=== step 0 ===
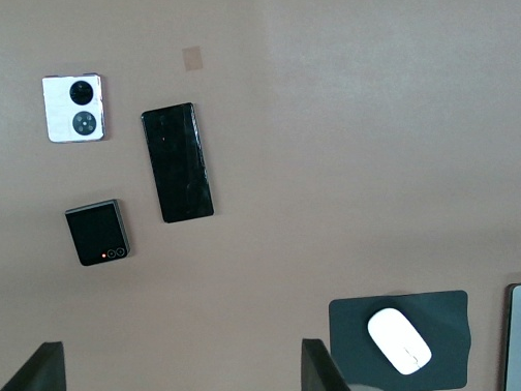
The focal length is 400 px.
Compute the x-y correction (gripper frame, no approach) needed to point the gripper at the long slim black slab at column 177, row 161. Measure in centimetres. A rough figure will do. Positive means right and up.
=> -4, +8
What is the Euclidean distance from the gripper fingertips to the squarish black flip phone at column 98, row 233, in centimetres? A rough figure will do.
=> 42
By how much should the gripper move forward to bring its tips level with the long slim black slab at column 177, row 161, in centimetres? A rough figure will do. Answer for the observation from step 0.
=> 39
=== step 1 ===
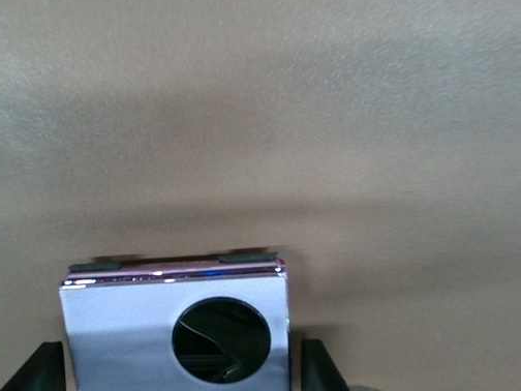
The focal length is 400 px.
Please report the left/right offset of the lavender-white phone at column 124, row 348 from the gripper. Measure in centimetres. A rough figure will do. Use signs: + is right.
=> -2
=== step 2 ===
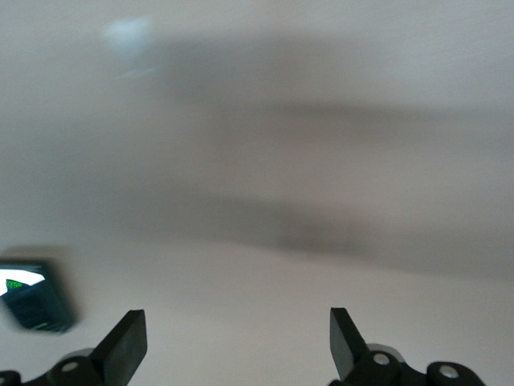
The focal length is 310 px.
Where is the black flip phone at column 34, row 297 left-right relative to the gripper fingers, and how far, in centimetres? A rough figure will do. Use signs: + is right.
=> -21
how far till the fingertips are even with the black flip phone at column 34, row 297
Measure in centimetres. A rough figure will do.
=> 13
